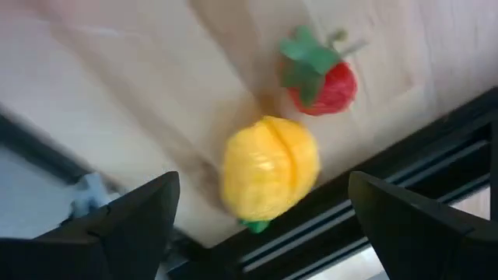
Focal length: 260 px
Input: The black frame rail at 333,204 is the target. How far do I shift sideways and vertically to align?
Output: 4.7 cm right / 4.6 cm down
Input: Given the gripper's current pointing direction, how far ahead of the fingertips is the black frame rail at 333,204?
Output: 5.0 cm
